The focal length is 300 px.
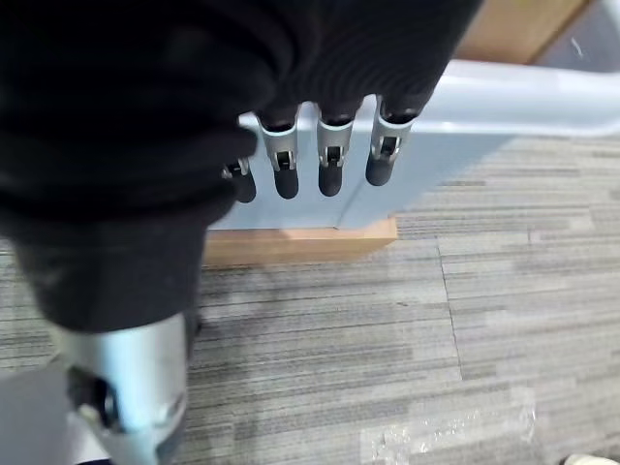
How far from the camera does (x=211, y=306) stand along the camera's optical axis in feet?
1.821

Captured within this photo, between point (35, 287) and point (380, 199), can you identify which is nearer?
point (35, 287)

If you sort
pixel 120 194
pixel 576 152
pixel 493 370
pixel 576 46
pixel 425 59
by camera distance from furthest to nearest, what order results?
1. pixel 576 152
2. pixel 493 370
3. pixel 576 46
4. pixel 425 59
5. pixel 120 194

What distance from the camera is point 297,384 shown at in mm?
562

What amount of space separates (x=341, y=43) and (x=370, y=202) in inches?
10.32

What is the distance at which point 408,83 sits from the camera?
3.28 inches

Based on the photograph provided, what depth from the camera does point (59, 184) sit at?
0.052 m

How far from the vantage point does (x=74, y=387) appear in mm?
76

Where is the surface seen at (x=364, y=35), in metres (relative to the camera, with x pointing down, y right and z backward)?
(-0.046, 0.015, -0.068)

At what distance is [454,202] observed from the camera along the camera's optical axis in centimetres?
72.3

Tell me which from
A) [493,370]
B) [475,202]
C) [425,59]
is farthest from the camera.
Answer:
[475,202]

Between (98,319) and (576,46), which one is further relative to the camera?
(576,46)

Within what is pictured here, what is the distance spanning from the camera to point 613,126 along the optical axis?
5.57 inches

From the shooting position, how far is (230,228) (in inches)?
15.22

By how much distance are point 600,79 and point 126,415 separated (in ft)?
0.667

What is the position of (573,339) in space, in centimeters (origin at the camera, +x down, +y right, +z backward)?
(21.3, 64.3, -70.5)

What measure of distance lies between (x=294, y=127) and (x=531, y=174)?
904 millimetres

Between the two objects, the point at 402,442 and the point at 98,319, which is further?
the point at 402,442

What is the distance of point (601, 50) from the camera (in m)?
0.141

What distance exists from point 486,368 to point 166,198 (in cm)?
76.9

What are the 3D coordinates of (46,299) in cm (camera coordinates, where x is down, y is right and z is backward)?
(1.1, -5.0, -6.2)

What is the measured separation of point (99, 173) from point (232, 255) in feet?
1.439

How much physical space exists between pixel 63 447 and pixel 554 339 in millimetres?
892
